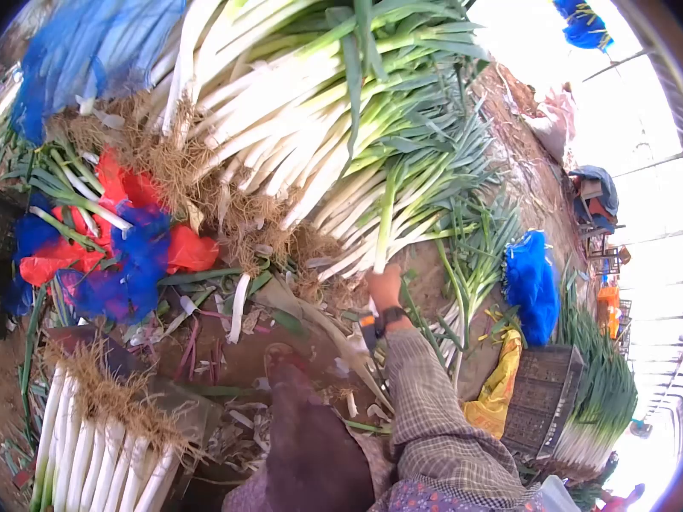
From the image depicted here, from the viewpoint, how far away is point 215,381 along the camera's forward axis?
1.739 feet

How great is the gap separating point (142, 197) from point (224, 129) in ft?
1.03

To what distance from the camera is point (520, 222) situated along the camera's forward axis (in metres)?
1.00

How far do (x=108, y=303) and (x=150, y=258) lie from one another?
18.6 cm

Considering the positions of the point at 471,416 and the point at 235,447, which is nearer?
the point at 235,447

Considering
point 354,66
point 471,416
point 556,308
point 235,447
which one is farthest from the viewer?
point 556,308

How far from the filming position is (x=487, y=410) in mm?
696

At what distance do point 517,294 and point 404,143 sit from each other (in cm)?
71.7

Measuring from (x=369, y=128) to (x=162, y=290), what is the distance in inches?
24.63

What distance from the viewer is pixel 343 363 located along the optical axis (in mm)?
652

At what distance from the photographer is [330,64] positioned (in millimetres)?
350

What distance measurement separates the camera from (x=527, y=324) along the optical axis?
34.59 inches

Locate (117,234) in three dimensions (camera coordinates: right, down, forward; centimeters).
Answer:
(-50.1, -5.8, 43.0)

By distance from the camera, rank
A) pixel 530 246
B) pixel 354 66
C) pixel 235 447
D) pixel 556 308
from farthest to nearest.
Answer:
pixel 556 308 > pixel 530 246 > pixel 235 447 > pixel 354 66

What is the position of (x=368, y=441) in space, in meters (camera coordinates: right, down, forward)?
(0.034, 0.215, 0.250)

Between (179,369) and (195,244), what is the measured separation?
1.013ft

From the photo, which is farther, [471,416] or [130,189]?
[471,416]

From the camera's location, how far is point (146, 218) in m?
0.45

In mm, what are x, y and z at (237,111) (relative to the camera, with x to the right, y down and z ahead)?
(-155, -225, 337)

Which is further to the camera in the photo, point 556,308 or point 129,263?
point 556,308

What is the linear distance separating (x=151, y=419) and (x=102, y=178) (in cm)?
57.8

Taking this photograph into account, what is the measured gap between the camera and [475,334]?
2.747 ft

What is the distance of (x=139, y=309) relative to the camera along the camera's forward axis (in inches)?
18.22
